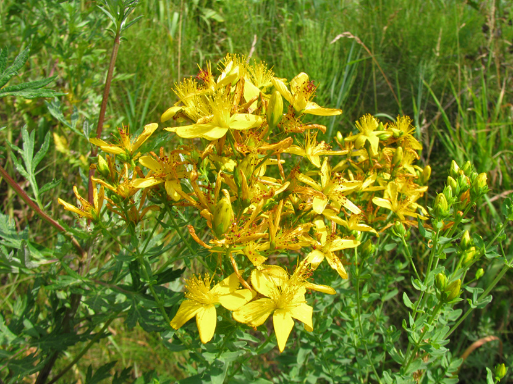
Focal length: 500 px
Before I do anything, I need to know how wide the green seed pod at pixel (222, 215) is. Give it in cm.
Something like 0.5 cm.
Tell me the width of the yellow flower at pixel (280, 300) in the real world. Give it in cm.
2.1 cm wide.
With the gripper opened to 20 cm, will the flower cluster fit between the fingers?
Yes.
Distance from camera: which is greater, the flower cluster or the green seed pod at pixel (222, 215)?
The flower cluster is deeper.
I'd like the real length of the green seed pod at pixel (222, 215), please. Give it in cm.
Roughly 1.1 cm.
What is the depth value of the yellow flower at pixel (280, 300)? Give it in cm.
Roughly 12.7 cm from the viewpoint.
